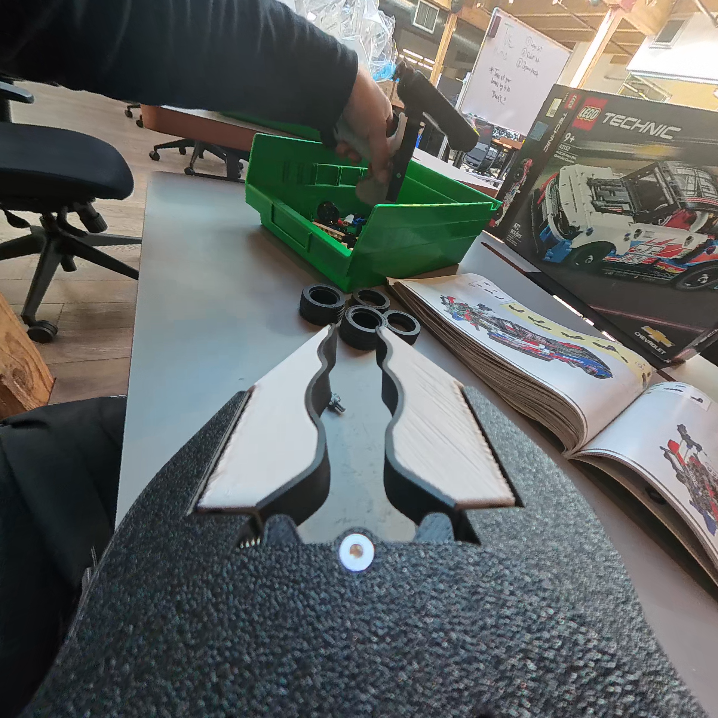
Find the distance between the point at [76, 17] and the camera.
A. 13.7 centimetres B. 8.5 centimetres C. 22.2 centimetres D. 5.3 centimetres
C
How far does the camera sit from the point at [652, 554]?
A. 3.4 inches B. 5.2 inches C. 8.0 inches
C
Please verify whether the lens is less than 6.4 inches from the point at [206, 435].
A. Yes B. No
A
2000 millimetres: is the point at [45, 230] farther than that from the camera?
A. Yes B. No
B
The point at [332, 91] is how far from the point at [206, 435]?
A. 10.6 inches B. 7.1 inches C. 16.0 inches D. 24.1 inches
C
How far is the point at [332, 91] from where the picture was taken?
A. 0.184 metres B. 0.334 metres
B
